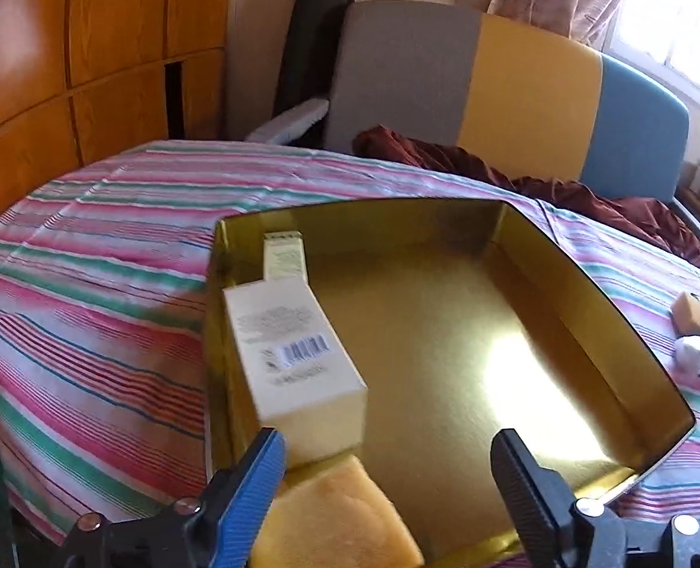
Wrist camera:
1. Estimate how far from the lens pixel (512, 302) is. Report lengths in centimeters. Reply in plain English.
The camera is separated from pixel (512, 302) by 29.0 centimeters.
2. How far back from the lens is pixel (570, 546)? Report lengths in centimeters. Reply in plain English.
Looking through the camera, pixel (570, 546) is about 5.1 centimeters away.
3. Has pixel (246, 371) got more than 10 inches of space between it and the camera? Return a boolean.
false
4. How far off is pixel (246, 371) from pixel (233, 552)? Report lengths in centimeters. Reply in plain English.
The distance from pixel (233, 552) to pixel (246, 371) is 10.0 centimeters.
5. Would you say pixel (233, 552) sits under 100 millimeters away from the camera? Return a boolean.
true
